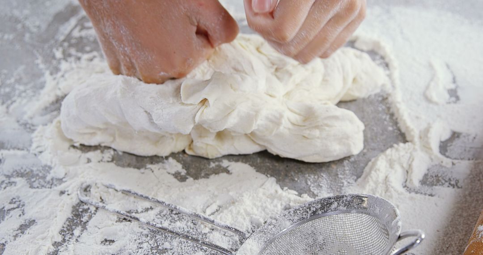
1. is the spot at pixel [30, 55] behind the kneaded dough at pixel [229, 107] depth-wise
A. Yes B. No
A
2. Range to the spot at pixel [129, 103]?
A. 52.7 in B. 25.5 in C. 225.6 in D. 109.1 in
B
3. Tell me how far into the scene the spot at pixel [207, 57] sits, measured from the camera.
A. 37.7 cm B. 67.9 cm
B
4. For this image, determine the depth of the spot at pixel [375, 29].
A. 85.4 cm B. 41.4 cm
A
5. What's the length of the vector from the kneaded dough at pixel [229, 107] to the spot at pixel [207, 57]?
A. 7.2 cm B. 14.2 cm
A
